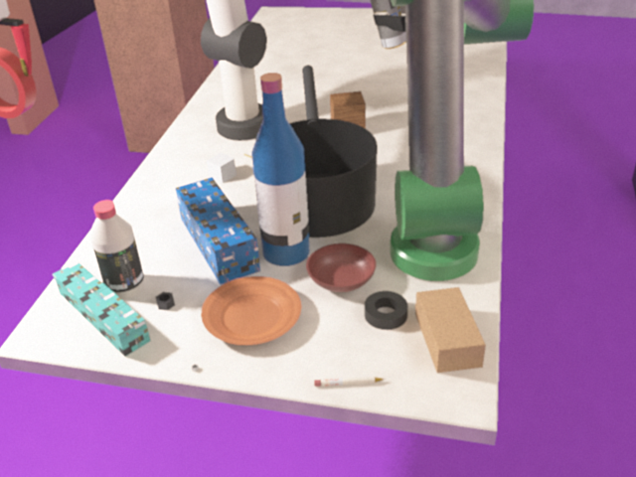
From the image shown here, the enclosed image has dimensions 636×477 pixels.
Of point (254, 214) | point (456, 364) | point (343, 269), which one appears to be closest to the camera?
point (456, 364)

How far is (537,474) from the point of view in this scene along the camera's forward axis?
1.676 m

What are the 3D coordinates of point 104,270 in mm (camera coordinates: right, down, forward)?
(-314, 48, 1051)

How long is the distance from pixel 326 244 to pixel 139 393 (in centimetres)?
97.5

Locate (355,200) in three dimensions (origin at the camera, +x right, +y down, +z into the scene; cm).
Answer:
(6.0, -6.1, 116.4)

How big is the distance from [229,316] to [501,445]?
38.49 inches

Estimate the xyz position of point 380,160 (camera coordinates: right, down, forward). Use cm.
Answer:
(11.7, -14.7, 137.1)

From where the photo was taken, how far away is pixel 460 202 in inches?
40.46

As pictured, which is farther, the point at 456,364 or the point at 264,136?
the point at 264,136

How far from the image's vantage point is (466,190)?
40.48 inches

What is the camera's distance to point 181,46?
2670 millimetres

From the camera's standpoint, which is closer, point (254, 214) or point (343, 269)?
point (343, 269)

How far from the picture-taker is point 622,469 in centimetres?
168.0

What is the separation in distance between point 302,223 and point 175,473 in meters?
0.899

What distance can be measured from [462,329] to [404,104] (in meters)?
0.725

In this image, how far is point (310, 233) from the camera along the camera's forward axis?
118.0 centimetres

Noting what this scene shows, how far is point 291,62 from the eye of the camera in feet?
5.773

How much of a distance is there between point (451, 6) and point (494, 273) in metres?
0.392

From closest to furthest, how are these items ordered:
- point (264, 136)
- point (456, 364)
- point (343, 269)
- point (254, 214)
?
point (456, 364), point (264, 136), point (343, 269), point (254, 214)

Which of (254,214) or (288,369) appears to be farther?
(254,214)

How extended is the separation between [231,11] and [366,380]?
0.743 m

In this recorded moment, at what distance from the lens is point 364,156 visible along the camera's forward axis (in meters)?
1.264

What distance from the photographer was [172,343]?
100.3 centimetres
